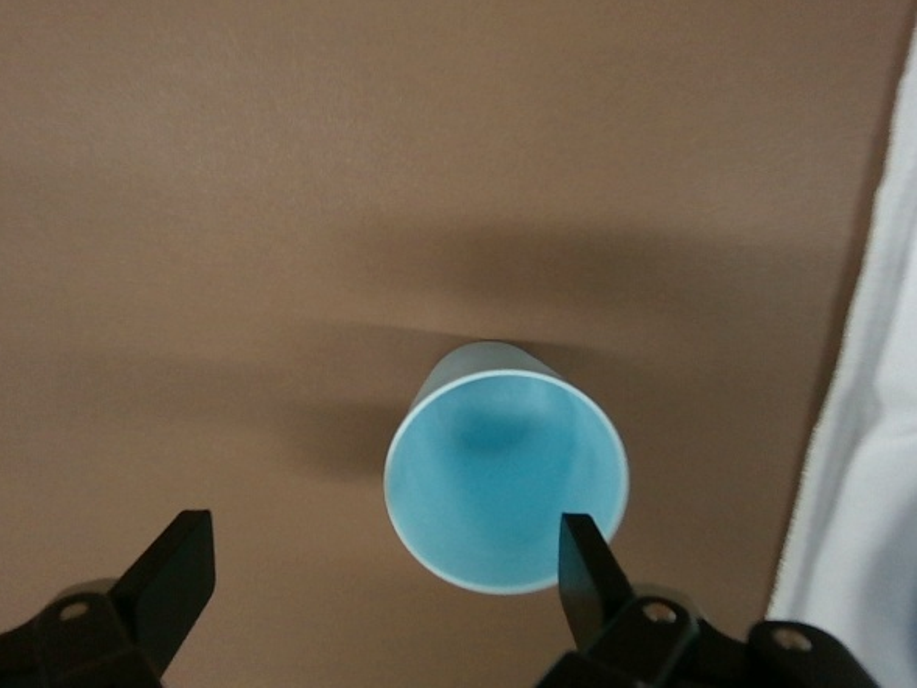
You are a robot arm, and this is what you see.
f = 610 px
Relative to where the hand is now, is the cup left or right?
right
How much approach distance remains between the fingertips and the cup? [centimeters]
10.8
